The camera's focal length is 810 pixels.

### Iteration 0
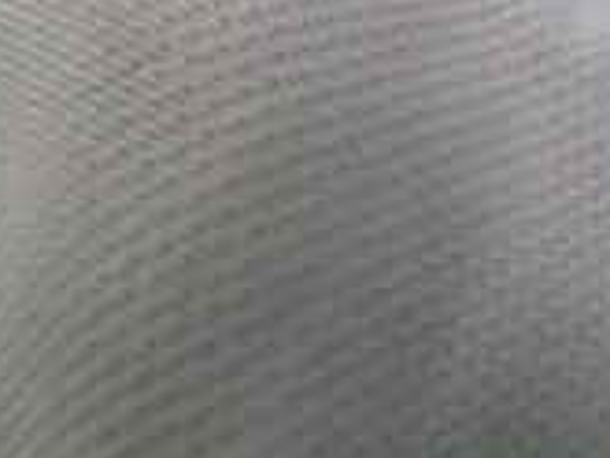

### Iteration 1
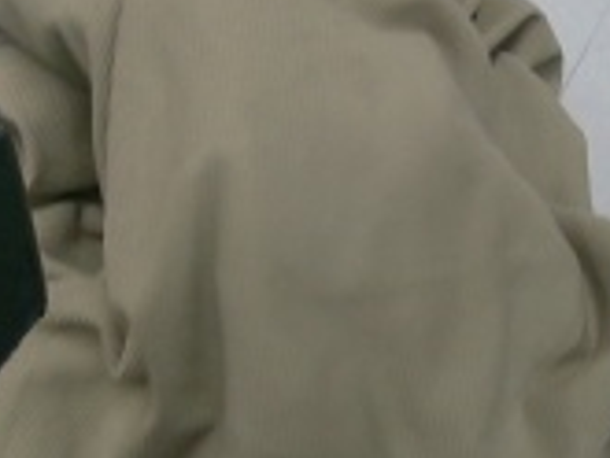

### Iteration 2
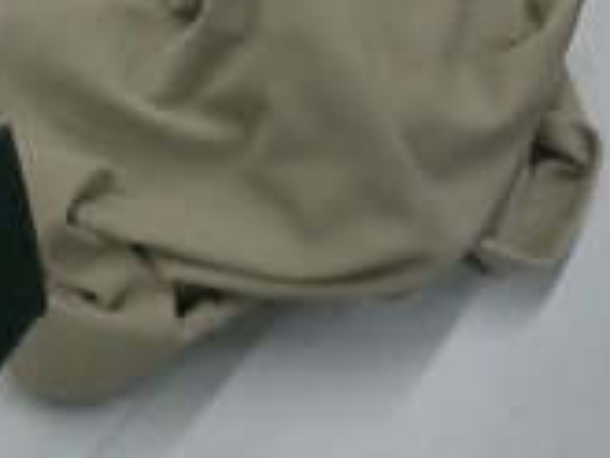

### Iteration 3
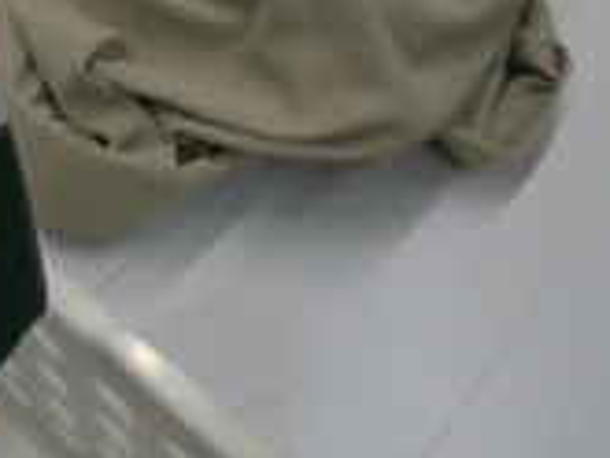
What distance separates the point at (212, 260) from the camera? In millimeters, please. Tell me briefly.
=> Estimated at 221 mm.
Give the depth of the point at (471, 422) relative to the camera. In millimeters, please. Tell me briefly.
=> 207 mm, roughly.
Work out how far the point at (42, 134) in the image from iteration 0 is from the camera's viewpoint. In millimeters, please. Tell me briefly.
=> Estimated at 44 mm.
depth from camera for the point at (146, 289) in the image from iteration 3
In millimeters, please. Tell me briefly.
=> Somewhere near 214 mm.
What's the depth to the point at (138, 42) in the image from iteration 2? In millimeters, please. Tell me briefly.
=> 203 mm or so.
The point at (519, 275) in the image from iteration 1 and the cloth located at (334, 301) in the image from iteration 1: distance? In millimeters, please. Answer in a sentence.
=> It's about 37 mm.
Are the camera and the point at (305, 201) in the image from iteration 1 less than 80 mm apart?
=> no
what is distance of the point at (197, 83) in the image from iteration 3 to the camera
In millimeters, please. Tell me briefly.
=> Approximately 217 mm.
